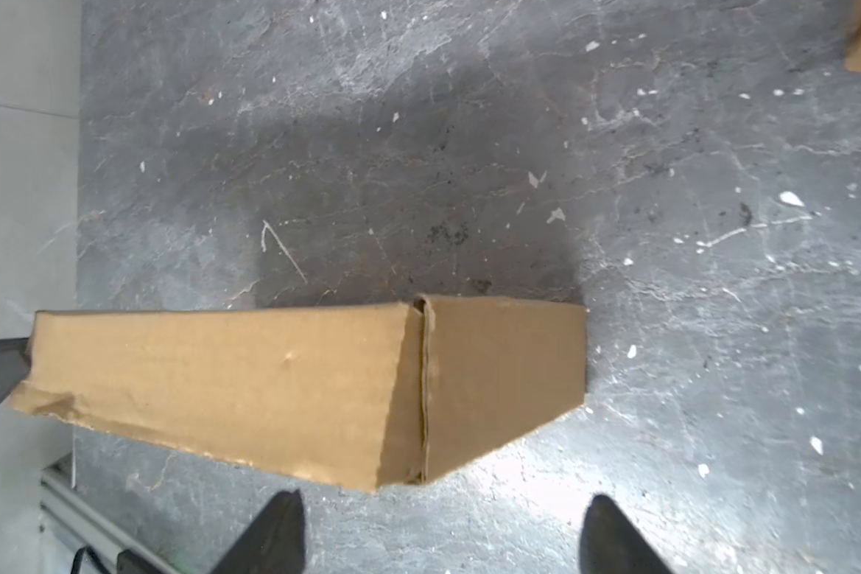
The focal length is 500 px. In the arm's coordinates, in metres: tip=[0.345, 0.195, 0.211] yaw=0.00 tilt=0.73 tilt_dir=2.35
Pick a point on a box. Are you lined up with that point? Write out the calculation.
Box: at (352, 396)
Going straight down, the gripper lands at: (637, 340)
Offset right in the picture ≈ -0.048 m
Offset up in the picture ≈ 0.008 m (as if seen from straight overhead; perspective puts the point's pixel below the landing spot)
Picture right, in the arm's axes = (cos(yaw), sin(yaw)) = (cos(0.00), sin(0.00)) = (1.000, 0.000)
Picture up, in the arm's axes = (-sin(yaw), cos(yaw)) = (0.000, 1.000)
Move = offset right × picture right + offset up × picture up = -0.048 × (1.000, 0.000) + 0.008 × (0.000, 1.000) = (-0.048, 0.008) m
New position = tip + move = (0.345, 0.195) + (-0.048, 0.008) = (0.297, 0.203) m
Distance to move = √((-0.048)² + 0.008²) = 0.049 m
Lined up (within 0.02 m)? 0.049 ≥ 0.02, so no
